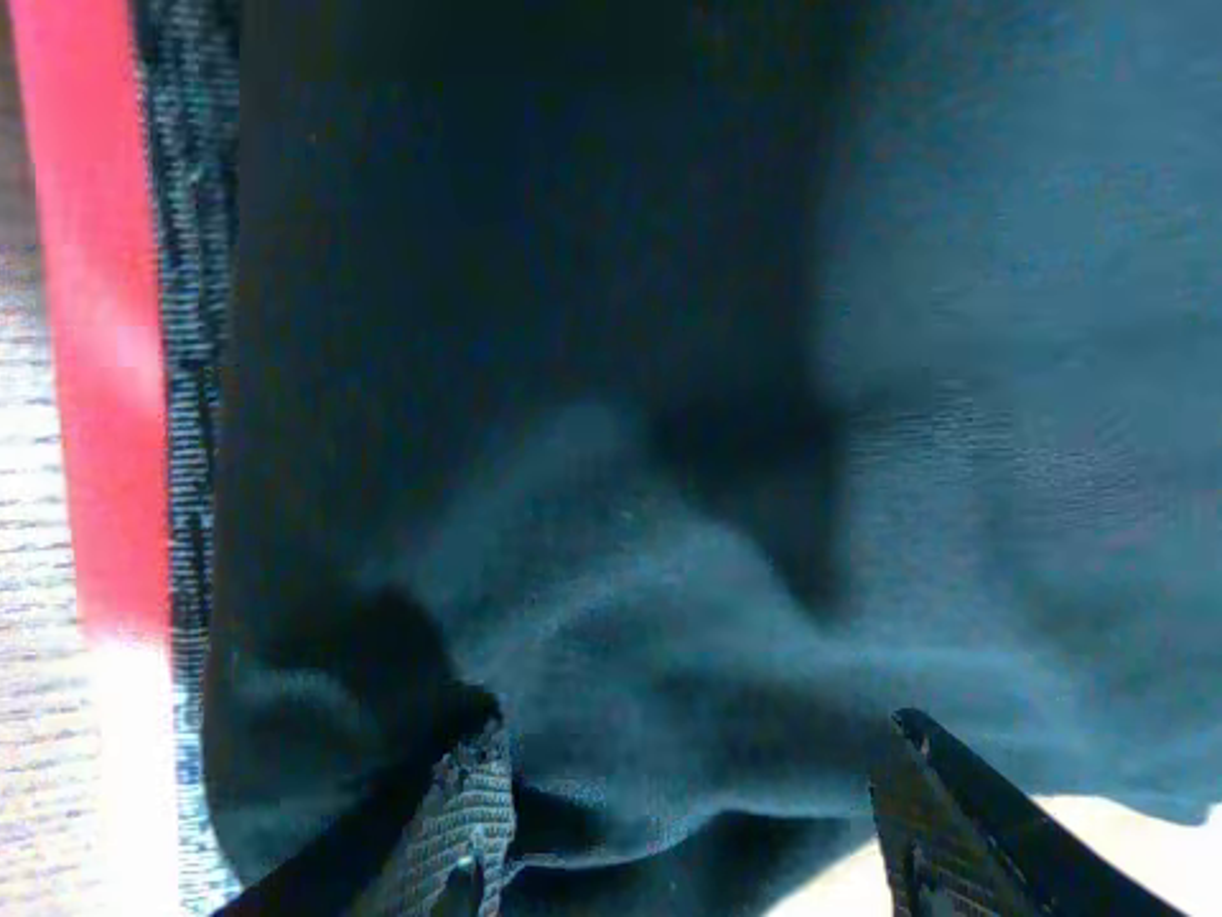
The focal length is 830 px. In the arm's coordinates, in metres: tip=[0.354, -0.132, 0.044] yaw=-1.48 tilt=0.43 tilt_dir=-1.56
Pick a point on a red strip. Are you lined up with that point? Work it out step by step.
Red strip: at (52, 47)
Going straight down, the gripper lands at: (583, 573)
Gap right in the picture ≈ -0.048 m
Gap up in the picture ≈ 0.073 m
Picture right, in the arm's axes = (cos(yaw), sin(yaw)) = (cos(-1.48), sin(-1.48)) = (0.091, -0.996)
Picture up, in the arm's axes = (-sin(yaw), cos(yaw)) = (0.996, 0.091)
Move = gap right × picture right + gap up × picture up = -0.048 × (0.091, -0.996) + 0.073 × (0.996, 0.091) = (0.068, 0.054) m
Goal = tip + move = (0.354, -0.132) + (0.068, 0.054) = (0.422, -0.078) m
Length of the move = √(0.068² + 0.054²) = 0.087 m
Lined up (within 0.02 m)? 0.087 ≥ 0.02, so no
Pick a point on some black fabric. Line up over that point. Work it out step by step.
Black fabric: at (866, 357)
Going straight down, the gripper lands at: (583, 573)
Gap right in the picture ≈ 0.048 m
Gap up in the picture ≈ 0.029 m
Picture right, in the arm's axes = (cos(yaw), sin(yaw)) = (cos(-1.48), sin(-1.48)) = (0.091, -0.996)
Picture up, in the arm's axes = (-sin(yaw), cos(yaw)) = (0.996, 0.091)
Move = gap right × picture right + gap up × picture up = 0.048 × (0.091, -0.996) + 0.029 × (0.996, 0.091) = (0.033, -0.045) m
Goal = tip + move = (0.354, -0.132) + (0.033, -0.045) = (0.387, -0.177) m
Length of the move = √(0.033² + (-0.045)²) = 0.056 m
Lined up to begin with (within 0.02 m)? 0.056 ≥ 0.02, so no
